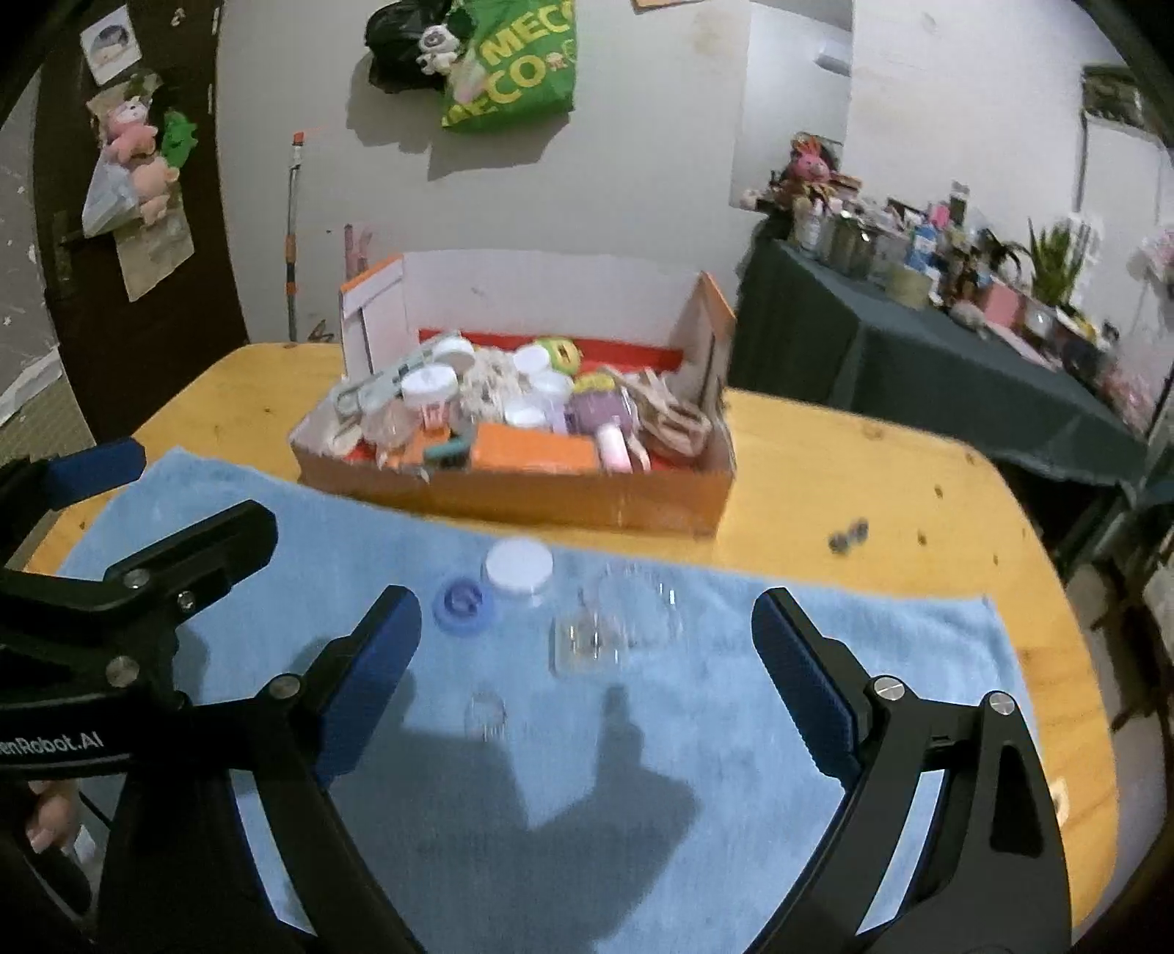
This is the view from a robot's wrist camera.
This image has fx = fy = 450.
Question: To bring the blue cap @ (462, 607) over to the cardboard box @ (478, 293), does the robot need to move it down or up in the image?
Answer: Up.

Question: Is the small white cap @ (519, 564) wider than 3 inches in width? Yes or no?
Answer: No.

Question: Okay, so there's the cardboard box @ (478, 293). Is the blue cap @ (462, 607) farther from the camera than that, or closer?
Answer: Closer.

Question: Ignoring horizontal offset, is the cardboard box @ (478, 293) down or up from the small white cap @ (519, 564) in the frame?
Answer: Up.

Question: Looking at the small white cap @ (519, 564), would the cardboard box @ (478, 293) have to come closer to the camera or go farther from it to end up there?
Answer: Closer.

